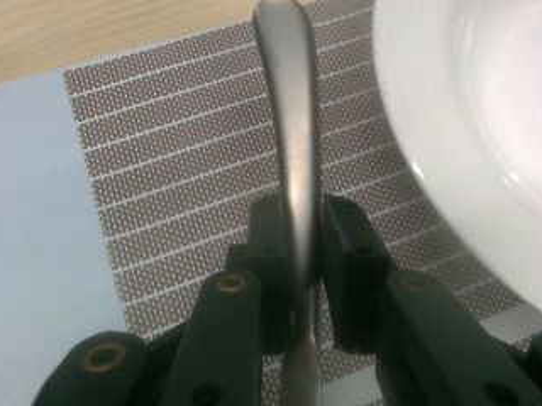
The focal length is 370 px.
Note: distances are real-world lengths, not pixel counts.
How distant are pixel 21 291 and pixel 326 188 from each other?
121 mm

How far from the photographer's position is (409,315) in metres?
0.063

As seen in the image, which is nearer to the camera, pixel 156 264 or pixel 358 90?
pixel 156 264

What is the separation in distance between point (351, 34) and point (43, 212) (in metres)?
0.148

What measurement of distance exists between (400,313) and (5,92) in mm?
172

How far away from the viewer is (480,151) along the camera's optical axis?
0.412 ft

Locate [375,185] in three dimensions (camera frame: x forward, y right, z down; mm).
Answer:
(147, 42, -7)

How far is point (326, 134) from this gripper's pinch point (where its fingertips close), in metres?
0.054

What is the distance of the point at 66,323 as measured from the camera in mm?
131

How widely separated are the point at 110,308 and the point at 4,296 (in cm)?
4.0

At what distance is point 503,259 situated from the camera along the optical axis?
10.8 cm

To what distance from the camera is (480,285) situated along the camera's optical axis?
0.138 meters

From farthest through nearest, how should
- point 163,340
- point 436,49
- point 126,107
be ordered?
point 126,107 → point 436,49 → point 163,340

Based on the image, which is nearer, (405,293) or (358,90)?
(405,293)

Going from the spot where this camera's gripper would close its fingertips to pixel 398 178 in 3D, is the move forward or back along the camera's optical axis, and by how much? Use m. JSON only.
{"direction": "forward", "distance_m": 0.034}

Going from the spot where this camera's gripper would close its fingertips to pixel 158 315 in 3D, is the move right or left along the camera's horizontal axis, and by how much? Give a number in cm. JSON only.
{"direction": "left", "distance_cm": 4.9}

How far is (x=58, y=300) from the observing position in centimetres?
13.3

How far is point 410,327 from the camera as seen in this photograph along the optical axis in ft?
0.199

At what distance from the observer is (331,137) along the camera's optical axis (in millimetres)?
151

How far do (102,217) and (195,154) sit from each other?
4.3 centimetres

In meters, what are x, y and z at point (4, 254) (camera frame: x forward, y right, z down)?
(0.136, -0.100, 0.019)

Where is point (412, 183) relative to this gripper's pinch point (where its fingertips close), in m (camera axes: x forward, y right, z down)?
(0.034, 0.048, -0.015)

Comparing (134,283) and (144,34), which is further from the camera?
(144,34)

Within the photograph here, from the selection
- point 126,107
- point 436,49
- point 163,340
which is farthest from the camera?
point 126,107

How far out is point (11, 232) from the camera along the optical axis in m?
0.138

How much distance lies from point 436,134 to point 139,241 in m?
0.111

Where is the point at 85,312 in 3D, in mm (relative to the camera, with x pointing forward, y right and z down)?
(132, -67, 40)
